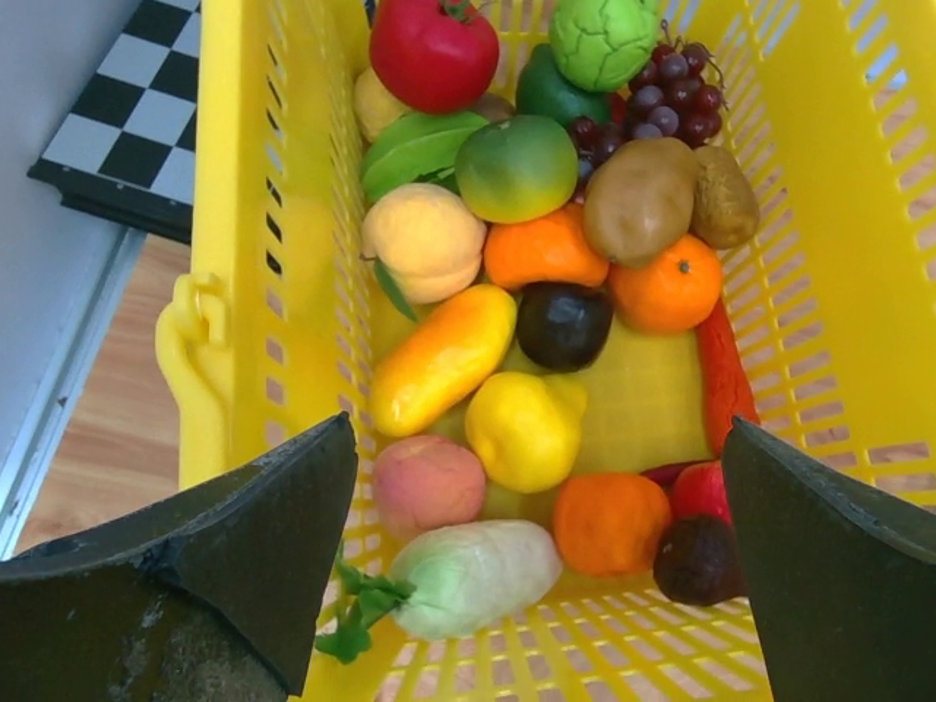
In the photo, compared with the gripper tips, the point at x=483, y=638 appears lower.
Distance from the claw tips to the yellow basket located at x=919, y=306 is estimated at 23 centimeters.
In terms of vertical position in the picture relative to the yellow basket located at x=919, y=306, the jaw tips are further down.
